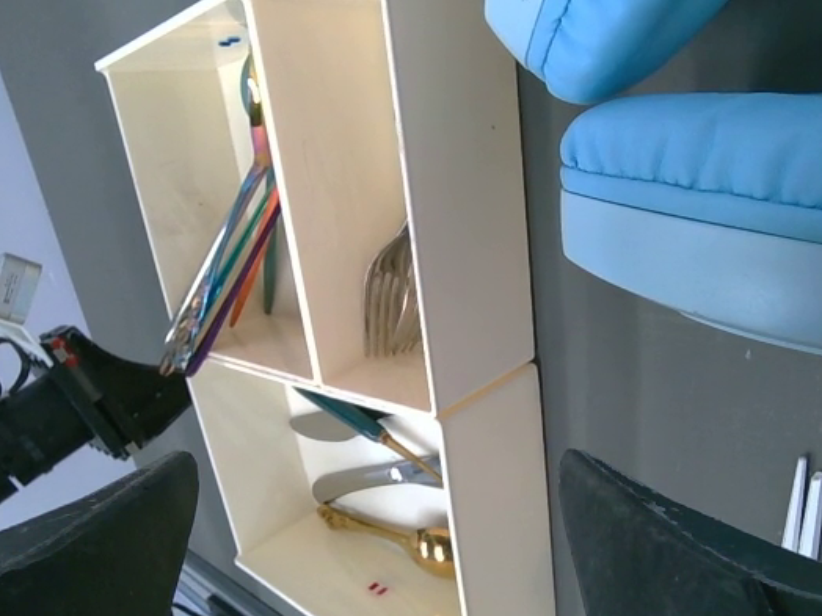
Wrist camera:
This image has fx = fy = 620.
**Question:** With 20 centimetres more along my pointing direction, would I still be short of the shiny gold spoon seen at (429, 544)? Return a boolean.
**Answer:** False

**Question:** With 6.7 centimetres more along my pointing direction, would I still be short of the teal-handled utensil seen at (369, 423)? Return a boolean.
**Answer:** True

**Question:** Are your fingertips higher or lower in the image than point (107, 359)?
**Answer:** Lower

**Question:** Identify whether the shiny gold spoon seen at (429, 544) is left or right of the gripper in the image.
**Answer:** right

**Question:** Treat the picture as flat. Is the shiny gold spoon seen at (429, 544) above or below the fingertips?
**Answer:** Below

